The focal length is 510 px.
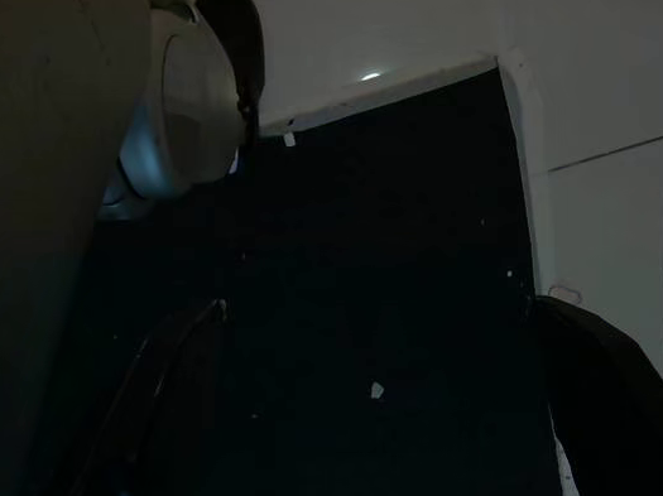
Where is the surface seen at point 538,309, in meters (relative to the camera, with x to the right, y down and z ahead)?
(0.044, 0.013, 0.108)

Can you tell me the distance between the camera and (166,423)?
7.5 cm

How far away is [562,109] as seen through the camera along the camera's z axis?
581 mm

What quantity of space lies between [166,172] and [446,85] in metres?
0.433

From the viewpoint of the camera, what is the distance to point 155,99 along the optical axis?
194 millimetres

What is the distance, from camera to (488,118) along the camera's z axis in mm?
583

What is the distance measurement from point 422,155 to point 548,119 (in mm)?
151

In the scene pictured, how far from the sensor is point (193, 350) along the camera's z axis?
0.088 meters

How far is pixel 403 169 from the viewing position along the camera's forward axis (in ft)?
1.932

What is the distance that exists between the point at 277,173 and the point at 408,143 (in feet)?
0.505

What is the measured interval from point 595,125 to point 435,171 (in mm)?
196

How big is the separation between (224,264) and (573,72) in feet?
1.498

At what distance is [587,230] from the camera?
2.047ft

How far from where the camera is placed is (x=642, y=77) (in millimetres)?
586

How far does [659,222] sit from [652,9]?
251mm

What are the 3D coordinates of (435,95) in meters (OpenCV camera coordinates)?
(0.116, -0.171, 0.569)

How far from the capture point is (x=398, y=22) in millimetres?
540

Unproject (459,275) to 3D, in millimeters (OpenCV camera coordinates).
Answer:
(152, 33, 611)
